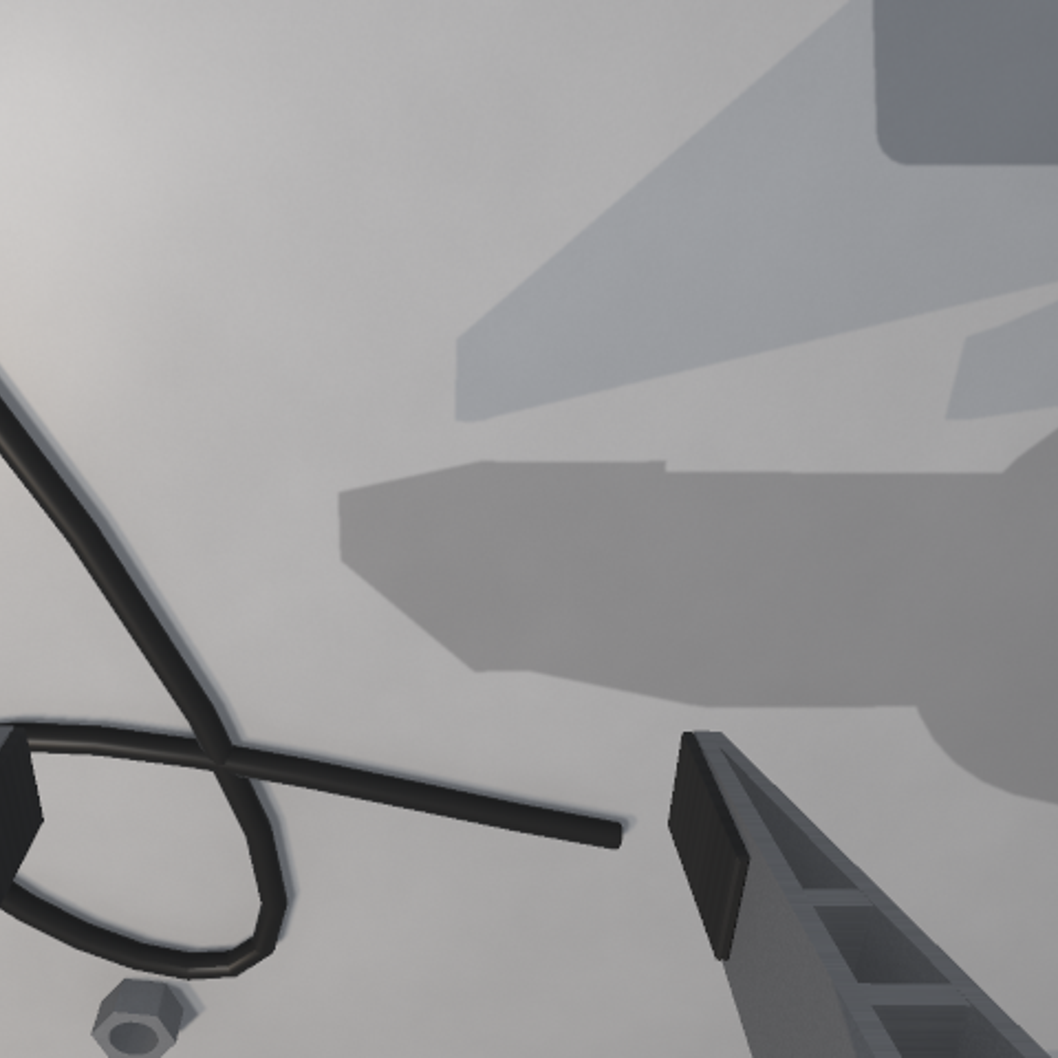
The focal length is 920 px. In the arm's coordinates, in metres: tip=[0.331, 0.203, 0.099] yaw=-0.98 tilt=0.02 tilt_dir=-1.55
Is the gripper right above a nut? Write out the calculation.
Nut: pixel (137, 1006)
Where the gripper would land: (370, 496)
Error right in the image ≈ -0.062 m
Error up in the image ≈ -0.141 m
Image right, in the arm's axes = (cos(yaw), sin(yaw)) = (cos(-0.98), sin(-0.98)) = (0.557, -0.830)
Image up, in the arm's axes = (-sin(yaw), cos(yaw)) = (0.830, 0.557)
Move = error right * image right + error up * image up = -0.062 * (0.557, -0.830) + (-0.141) * (0.830, 0.557) = (-0.152, -0.027) m
New position = tip + move = (0.331, 0.203) + (-0.152, -0.027) = (0.179, 0.176) m
Distance to move = sqrt((-0.152)^2 + (-0.027)^2) = 0.154 m
Lined up (within 0.02 m)? 0.154 >= 0.02, so no
